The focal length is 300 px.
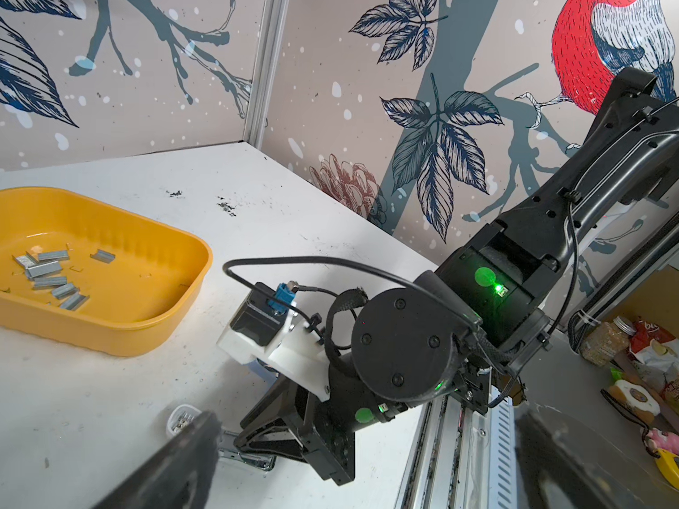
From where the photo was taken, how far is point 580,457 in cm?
6.8

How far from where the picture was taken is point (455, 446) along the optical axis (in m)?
0.402

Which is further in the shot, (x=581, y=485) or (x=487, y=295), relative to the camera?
(x=487, y=295)

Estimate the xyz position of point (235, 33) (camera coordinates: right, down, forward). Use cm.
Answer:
(-24.4, -49.4, 74.6)

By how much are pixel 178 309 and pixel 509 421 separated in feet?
1.618

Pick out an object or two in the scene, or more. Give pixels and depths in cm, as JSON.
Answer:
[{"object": "staples", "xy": [49, 278], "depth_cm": 39.3}]

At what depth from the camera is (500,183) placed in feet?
2.196

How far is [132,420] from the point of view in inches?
12.46

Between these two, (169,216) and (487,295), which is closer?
(487,295)

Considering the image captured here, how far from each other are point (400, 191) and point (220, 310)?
532 mm

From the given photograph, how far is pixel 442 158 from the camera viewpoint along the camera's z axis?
708 mm

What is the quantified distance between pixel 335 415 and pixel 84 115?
26.41 inches

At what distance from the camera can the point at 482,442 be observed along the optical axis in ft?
1.360

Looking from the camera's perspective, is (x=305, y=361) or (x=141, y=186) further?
(x=141, y=186)

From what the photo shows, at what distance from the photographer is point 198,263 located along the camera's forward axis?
1.459ft

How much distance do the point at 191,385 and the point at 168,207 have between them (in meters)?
0.335

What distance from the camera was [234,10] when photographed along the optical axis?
713 millimetres

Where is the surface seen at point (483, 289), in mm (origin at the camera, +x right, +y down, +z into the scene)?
(112, 26, 225)
